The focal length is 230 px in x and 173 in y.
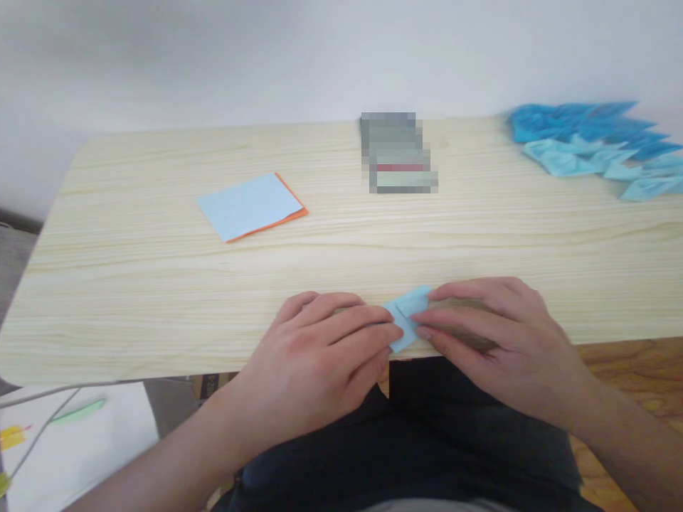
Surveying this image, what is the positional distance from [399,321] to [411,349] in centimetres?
3.4

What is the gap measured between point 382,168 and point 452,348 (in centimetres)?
27.1

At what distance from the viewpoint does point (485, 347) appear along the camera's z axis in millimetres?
181

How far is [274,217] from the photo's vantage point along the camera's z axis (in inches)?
10.02

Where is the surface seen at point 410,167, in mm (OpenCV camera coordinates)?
(85, -146, 281)

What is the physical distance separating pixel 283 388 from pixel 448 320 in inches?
5.39

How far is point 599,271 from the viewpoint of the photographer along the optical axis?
9.80 inches

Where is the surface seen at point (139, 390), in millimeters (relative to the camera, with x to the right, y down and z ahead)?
(-393, 348, 433)

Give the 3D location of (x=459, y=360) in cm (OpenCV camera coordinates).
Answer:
(9.5, 11.1, 17.9)

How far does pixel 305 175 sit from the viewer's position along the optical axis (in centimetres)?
28.4

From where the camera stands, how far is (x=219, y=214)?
9.88 inches

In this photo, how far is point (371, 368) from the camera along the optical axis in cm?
17.2

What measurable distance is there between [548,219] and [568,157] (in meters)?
0.111

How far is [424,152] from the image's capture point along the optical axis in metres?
0.281

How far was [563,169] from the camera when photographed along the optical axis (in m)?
0.283

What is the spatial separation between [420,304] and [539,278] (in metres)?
0.140

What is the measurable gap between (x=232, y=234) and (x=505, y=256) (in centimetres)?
30.0

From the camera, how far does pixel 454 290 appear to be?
0.194 meters
